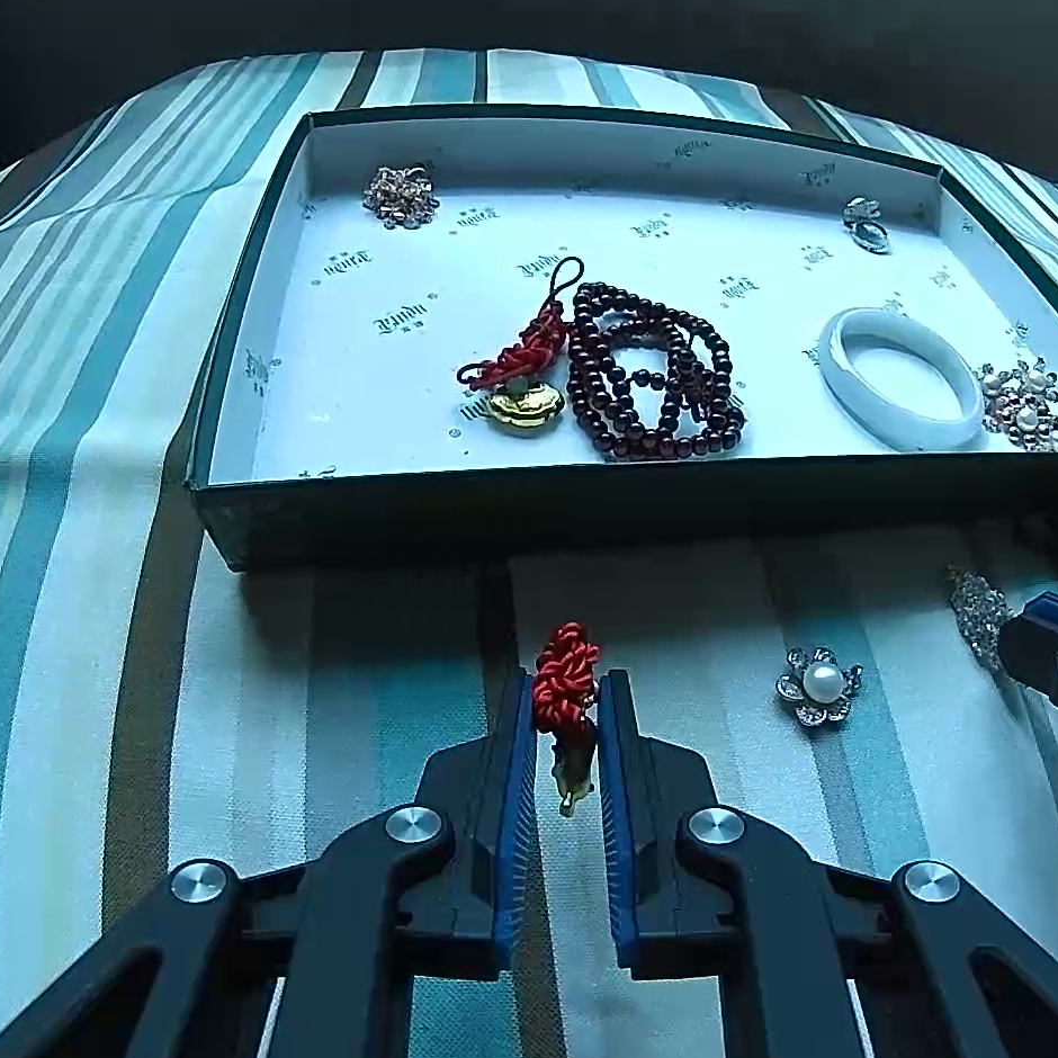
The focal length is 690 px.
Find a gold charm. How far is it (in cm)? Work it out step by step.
Position in the image: (526, 412)
Edges: (488, 414), (563, 402)
Apparent size = sqrt((563 - 488)**2 + (414 - 402)**2) = 76 px
True size ~ 2.2 cm
Distance from the camera = focal length * true size / apparent size = 690 * 2.2 / 76 = 20.0 cm
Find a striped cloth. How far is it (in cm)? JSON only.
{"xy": [126, 711], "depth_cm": 13.8}
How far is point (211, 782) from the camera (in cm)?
13.3
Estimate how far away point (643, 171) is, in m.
0.30
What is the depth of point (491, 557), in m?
0.17
